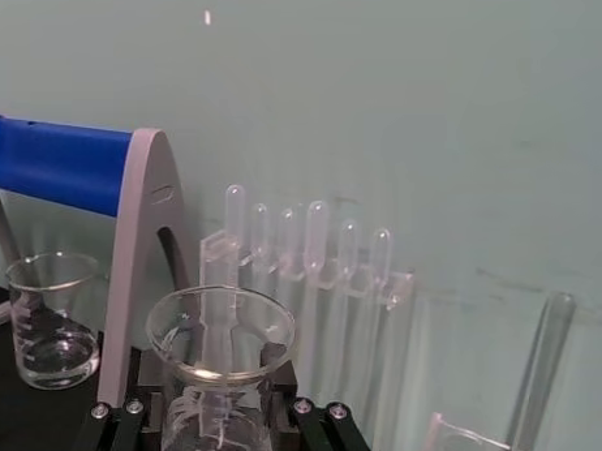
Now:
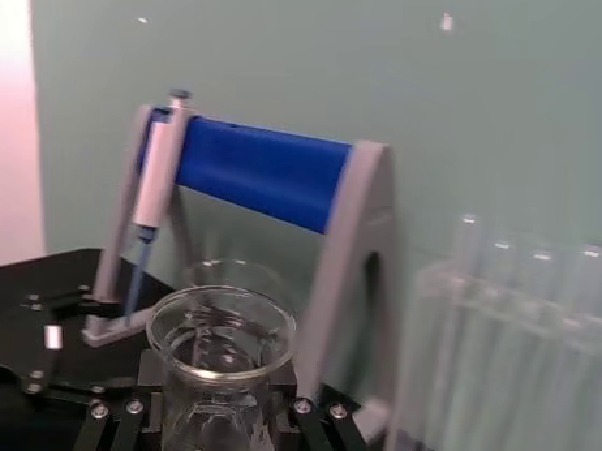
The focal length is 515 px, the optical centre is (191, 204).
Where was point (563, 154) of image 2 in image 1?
[303, 128]
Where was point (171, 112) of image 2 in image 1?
out of view
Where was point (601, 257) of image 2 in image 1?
[323, 208]
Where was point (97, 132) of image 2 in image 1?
out of view
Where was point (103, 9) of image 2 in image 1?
out of view
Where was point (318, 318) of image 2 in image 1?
[118, 294]
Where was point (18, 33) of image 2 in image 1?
out of view
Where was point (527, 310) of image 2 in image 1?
[284, 261]
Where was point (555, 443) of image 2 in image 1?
[326, 367]
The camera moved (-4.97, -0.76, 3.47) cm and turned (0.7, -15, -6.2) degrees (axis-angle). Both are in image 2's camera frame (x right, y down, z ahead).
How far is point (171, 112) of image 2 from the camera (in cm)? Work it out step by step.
In image 1: out of view, so can't triangulate
Depth by eye ≈ 49.4 cm
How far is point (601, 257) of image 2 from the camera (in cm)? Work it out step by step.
In image 1: (323, 208)
Lens distortion: small
With the camera's turn undone = (323, 208) rotated by (-0.7, 15, 6.2) degrees = (479, 239)
Parallax in x = 479 - 601 = -122 px
Pixels from centre = 479 - 191 = 288 px
Depth = (focal length × move right - pixels from centre × move ahead) / parallax = (515 × (-4.97) - 288 × 3.47) / (-122) = (-2559.55 - 999.36) / (-122) = -3558.91 / (-122) = 29.2 cm
